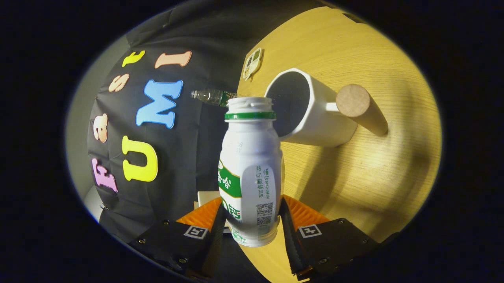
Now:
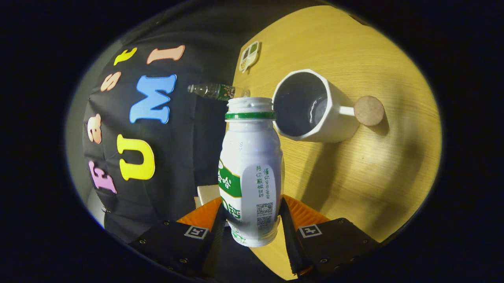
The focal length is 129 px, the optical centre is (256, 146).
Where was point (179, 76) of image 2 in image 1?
[185, 82]
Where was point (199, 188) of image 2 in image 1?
[199, 193]
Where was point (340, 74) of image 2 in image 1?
[336, 75]
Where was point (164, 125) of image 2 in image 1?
[169, 130]
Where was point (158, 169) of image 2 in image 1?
[161, 173]
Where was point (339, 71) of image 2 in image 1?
[335, 72]
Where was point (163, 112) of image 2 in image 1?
[169, 117]
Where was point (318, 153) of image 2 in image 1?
[316, 159]
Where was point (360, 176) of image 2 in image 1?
[359, 183]
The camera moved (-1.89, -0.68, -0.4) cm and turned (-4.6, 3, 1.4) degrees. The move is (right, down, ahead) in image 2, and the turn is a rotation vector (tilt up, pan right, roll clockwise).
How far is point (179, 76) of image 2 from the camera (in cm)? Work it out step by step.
Match in image 1: (185, 82)
Lens distortion: too large to triangulate
Depth ≈ 57.5 cm
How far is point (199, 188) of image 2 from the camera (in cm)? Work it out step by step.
Match in image 1: (199, 193)
Lens distortion: too large to triangulate
Depth ≈ 45.6 cm
